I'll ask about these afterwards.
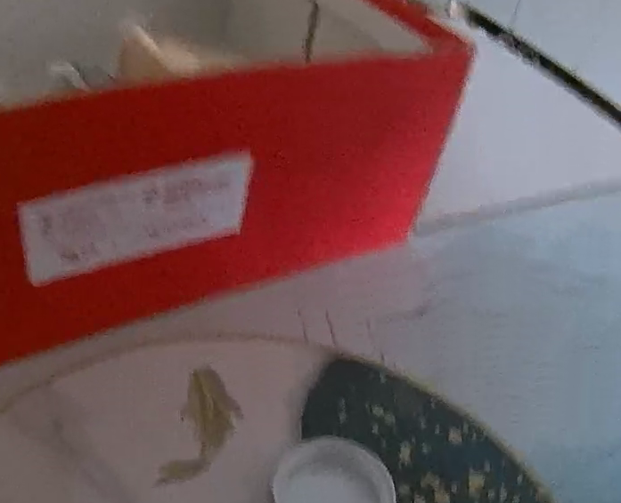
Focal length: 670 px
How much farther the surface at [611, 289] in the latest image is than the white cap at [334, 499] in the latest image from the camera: one hundred thirty millimetres.
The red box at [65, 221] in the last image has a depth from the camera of two hundred one millimetres.
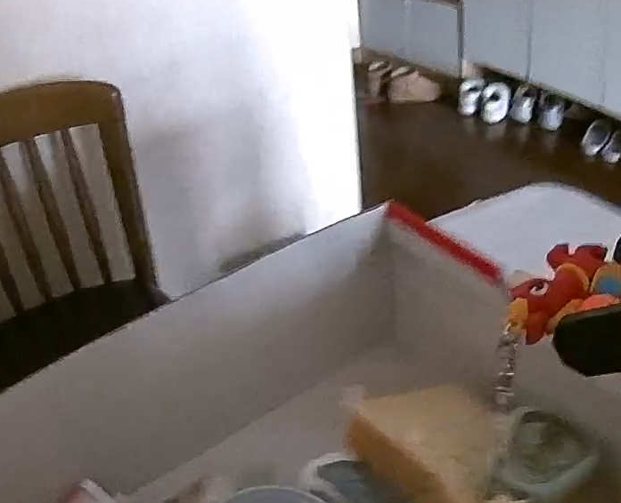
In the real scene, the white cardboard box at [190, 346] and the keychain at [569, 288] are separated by two hundred six millimetres, point to point.
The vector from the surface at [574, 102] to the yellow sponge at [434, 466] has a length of two thousand three hundred ninety-nine millimetres.
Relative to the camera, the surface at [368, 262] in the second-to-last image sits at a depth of three hundred nine millimetres.
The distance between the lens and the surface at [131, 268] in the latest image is one thousand ninety-one millimetres.
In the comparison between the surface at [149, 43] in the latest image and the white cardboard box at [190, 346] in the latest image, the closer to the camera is the white cardboard box at [190, 346] in the latest image.
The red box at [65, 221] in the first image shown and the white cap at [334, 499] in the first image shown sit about one hundred twenty-three millimetres from each other.
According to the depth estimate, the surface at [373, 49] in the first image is two hundred ninety-eight millimetres from the camera.
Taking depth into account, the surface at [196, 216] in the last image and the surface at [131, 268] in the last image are one hundred ninety-two millimetres apart.
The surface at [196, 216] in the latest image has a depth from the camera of one thousand two hundred thirty-seven millimetres.
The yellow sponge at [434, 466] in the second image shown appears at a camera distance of two hundred seventy-five millimetres.
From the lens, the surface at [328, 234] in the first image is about two hundred eighty-five millimetres away.
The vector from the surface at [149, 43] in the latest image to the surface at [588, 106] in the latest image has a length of one thousand eight hundred forty-nine millimetres.
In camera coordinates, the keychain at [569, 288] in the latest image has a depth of one hundred eighty-four millimetres.
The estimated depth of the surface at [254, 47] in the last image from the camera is one thousand one hundred fifty millimetres.
